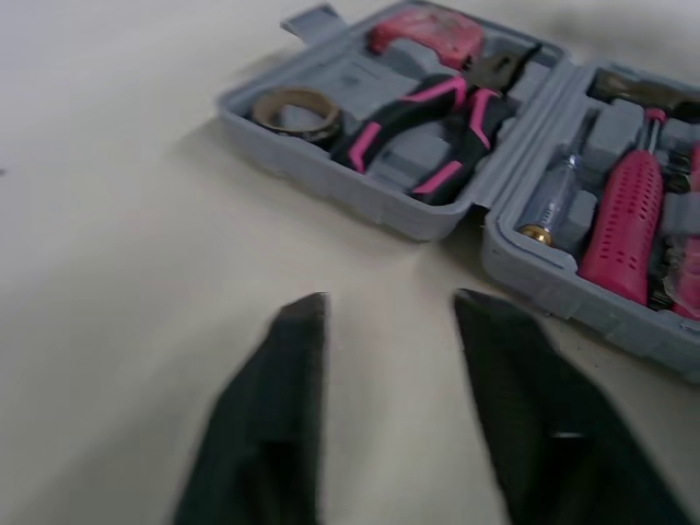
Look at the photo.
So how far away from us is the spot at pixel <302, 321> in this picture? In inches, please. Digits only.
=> 3.3
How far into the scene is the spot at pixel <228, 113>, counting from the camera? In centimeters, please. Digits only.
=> 17.9
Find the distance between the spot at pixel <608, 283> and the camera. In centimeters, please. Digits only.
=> 14.4
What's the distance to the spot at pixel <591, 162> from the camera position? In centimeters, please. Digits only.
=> 19.6
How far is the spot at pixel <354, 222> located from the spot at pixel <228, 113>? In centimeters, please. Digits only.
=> 7.0
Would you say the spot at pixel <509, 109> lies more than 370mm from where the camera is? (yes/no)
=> No.
